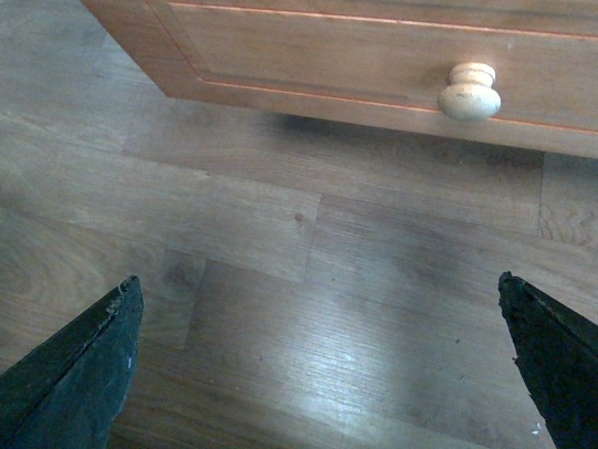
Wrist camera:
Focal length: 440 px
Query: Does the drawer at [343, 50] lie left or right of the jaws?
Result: Right.
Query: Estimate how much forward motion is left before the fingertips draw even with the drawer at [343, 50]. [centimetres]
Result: Approximately 12.4 centimetres.
